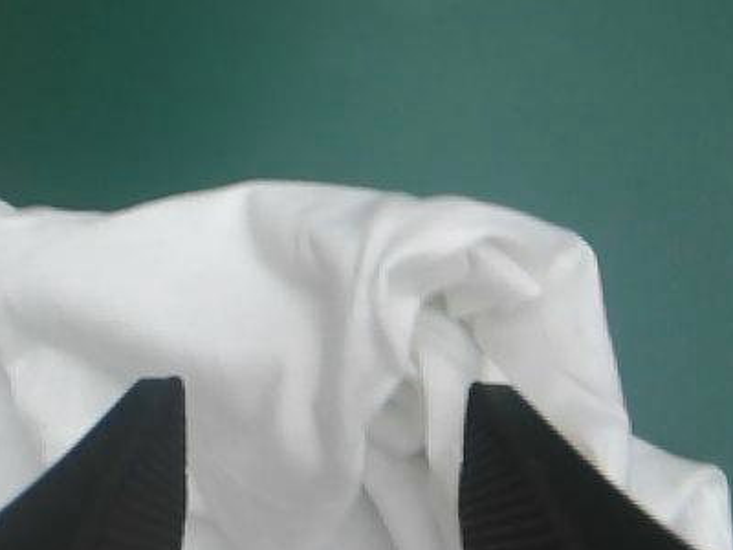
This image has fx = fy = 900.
camera-to-point at x=394, y=538 distance	248 mm
camera-to-point at x=284, y=129 distance	272 mm
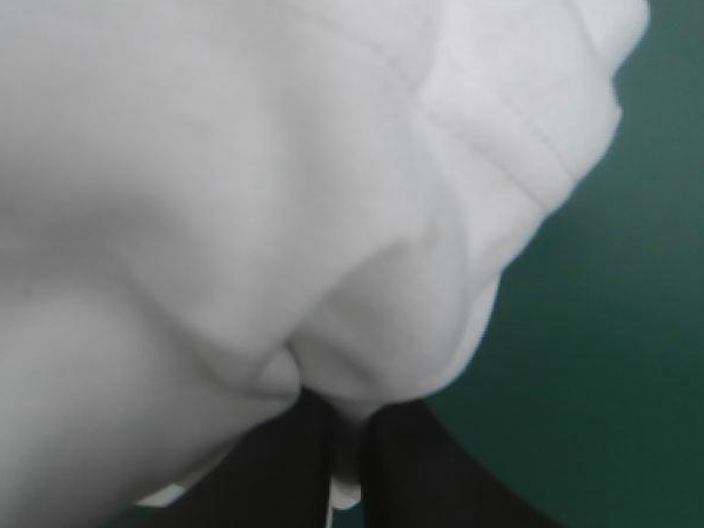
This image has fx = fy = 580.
camera-to-point at x=535, y=261 distance	129 mm
camera-to-point at x=145, y=368 distance	81 mm
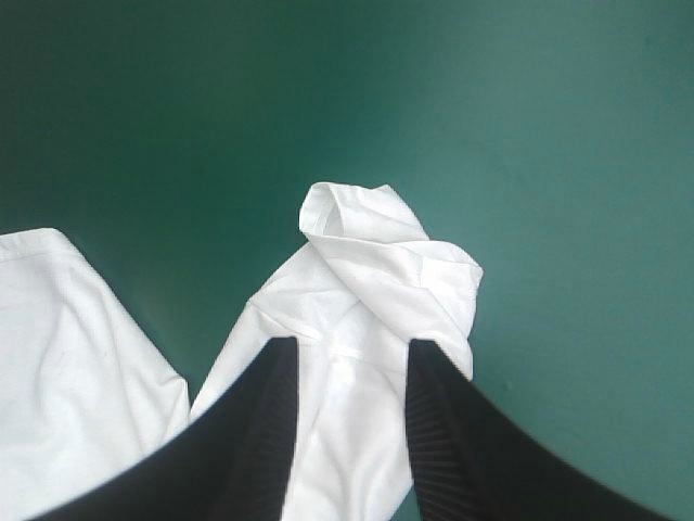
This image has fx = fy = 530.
camera-to-point at x=347, y=110 distance	404 mm
camera-to-point at x=299, y=270 distance	383 mm
